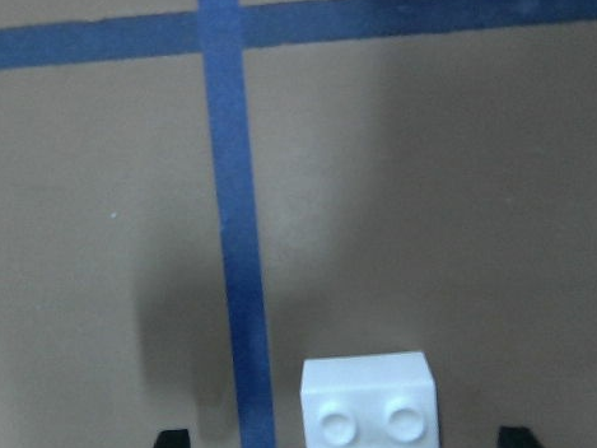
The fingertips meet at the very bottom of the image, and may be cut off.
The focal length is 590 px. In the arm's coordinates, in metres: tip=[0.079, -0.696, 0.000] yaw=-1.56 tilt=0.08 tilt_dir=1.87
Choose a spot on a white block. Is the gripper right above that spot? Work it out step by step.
White block: pixel (368, 406)
Going straight down, the gripper lands at: (348, 443)
Gap right in the picture ≈ 0.005 m
Gap up in the picture ≈ 0.017 m
Picture right, in the arm's axes = (cos(yaw), sin(yaw)) = (cos(-1.56), sin(-1.56)) = (0.011, -1.000)
Picture up, in the arm's axes = (-sin(yaw), cos(yaw)) = (1.000, 0.011)
Move = gap right × picture right + gap up × picture up = 0.005 × (0.011, -1.000) + 0.017 × (1.000, 0.011) = (0.017, -0.005) m
Goal = tip + move = (0.079, -0.696) + (0.017, -0.005) = (0.096, -0.701) m
Distance to move = √(0.017² + (-0.005)²) = 0.018 m
Lined up (within 0.02 m)? 0.018 < 0.02, so yes
